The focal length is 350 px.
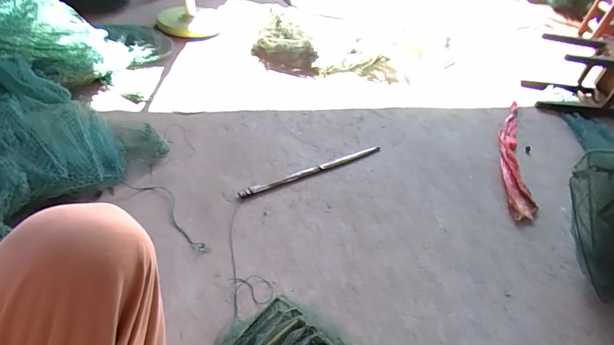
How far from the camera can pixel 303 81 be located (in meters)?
1.433

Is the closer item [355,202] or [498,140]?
[355,202]

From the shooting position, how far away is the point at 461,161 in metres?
1.146

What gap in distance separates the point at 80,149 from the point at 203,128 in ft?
1.110

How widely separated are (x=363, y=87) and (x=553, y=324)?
101.6 cm

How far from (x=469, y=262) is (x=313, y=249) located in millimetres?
384

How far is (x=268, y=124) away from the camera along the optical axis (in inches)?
45.82

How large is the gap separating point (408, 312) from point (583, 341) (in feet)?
1.208

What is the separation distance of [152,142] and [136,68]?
1.392 ft

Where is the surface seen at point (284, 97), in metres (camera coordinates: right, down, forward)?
(-0.095, -0.321, 1.520)

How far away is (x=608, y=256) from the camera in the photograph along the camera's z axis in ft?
2.653

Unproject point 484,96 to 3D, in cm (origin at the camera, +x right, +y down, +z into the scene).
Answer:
(84.5, -36.4, 168.7)

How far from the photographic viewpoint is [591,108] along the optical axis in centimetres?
142.9

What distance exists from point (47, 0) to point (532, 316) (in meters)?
1.593

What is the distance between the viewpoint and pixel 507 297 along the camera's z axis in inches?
31.73

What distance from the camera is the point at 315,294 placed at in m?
0.760

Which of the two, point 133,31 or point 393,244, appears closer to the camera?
point 393,244

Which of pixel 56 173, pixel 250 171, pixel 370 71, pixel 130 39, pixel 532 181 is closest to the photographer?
pixel 56 173

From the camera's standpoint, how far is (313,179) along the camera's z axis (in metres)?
1.016

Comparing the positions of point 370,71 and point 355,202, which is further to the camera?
point 370,71

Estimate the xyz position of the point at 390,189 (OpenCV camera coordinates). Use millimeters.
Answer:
(241, 50, 1018)

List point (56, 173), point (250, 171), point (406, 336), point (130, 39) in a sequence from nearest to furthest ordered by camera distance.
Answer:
point (406, 336), point (56, 173), point (250, 171), point (130, 39)

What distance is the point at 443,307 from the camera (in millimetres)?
769
